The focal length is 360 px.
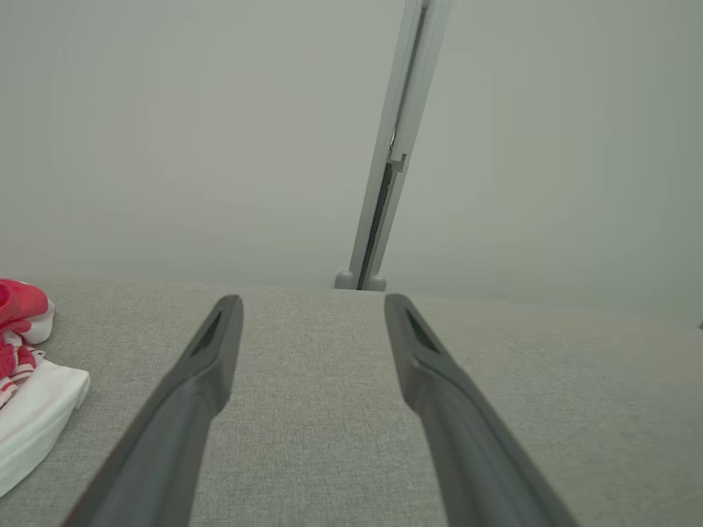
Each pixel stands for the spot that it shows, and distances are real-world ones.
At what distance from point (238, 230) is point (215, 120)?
0.21 meters

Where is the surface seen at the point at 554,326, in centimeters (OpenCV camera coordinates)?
(26.6, 8.4, 48.5)

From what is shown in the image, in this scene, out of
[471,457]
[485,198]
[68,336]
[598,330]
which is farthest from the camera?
[485,198]

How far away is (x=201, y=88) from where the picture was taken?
1.962ft

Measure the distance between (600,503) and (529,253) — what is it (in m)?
0.70

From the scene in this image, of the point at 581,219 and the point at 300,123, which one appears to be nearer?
the point at 300,123

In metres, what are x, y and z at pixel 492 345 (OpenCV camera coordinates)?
(0.154, 0.090, 0.400)

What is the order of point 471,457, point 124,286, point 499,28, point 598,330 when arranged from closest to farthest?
point 471,457 < point 124,286 < point 598,330 < point 499,28

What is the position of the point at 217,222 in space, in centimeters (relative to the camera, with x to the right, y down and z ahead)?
(-26.6, -8.1, 70.4)

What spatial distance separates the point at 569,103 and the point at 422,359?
32.74 inches

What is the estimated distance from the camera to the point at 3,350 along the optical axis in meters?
0.21

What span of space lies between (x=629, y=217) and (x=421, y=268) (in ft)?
1.65

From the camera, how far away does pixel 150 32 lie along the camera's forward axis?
54.7 cm

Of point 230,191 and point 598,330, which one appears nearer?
point 598,330

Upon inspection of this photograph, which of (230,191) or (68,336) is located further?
(230,191)

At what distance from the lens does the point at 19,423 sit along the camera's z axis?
0.614 feet

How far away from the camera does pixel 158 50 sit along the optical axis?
22.00 inches

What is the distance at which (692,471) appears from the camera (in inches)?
11.31

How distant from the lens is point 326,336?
14.14 inches

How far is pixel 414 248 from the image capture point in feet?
2.67

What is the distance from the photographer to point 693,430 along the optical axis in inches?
13.31

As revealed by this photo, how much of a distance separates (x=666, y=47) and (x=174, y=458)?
3.297ft

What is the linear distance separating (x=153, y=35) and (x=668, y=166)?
1.06 m
